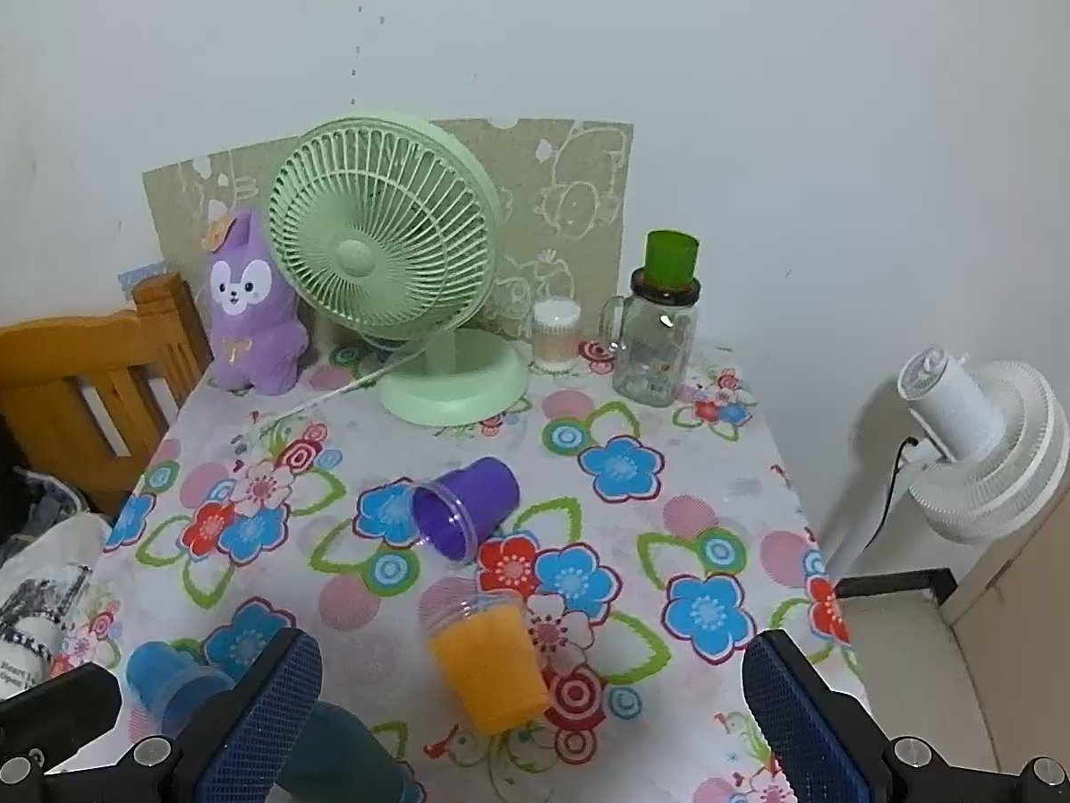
Q1. Sweeping a sheet leftward across the whole view, which ends up covered last: the green fan at pixel [383, 215] or the white fan at pixel [989, 462]?
(A) the white fan (B) the green fan
A1. B

Q2. Counting items across the picture from one side, which side, right or left, should you count from for the purple cup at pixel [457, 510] to be counted before the white fan at pixel [989, 462]?
(A) left (B) right
A2. A

Q3. Measuring distance in pixels from the image's bottom edge, which of the white fan at pixel [989, 462] or the green fan at pixel [383, 215] is closer?
(A) the white fan (B) the green fan
A3. A

